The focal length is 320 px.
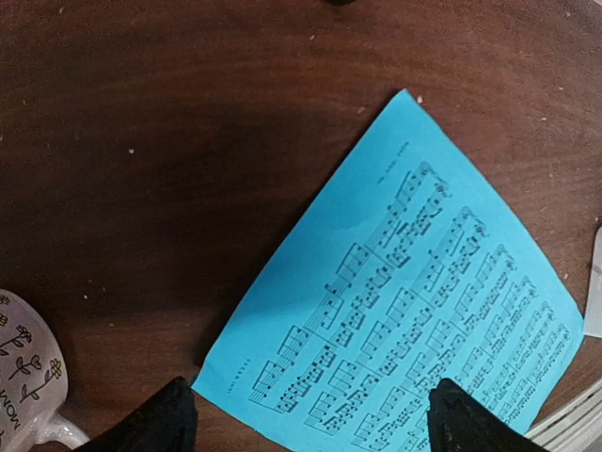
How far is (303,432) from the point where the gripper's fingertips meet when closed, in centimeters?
10.3

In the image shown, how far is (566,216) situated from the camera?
0.665 ft

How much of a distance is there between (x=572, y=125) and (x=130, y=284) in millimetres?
348

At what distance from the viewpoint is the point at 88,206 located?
13.6 centimetres

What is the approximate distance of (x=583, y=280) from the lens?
0.709 feet

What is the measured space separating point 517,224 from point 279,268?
0.542 ft

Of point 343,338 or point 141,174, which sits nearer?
point 141,174

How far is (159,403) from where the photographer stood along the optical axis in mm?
73

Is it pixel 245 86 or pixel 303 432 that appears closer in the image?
pixel 245 86

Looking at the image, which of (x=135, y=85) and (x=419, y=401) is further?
(x=419, y=401)

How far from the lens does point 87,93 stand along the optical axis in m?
0.13

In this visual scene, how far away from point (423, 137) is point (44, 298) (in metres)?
0.24

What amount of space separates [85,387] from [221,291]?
110mm

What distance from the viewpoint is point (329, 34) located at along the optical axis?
15.3 cm

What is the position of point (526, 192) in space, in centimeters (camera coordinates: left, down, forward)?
(-15.6, -3.1, 19.0)

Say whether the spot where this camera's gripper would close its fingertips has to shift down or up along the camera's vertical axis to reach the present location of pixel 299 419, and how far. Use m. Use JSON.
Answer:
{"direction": "down", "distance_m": 0.057}

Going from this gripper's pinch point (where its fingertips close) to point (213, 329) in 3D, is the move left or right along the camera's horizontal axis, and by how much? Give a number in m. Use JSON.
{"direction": "left", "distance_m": 0.051}

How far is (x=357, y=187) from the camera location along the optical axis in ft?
0.53

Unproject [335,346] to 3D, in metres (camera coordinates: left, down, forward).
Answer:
(-0.014, 0.061, 0.169)

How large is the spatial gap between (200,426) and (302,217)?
0.14 m

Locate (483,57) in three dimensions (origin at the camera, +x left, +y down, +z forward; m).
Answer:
(-0.122, -0.124, 0.175)

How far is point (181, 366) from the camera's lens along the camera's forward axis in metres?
0.15

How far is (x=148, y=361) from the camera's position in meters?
0.15

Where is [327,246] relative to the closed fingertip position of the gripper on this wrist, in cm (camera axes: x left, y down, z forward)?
(-0.8, -4.7, 6.9)
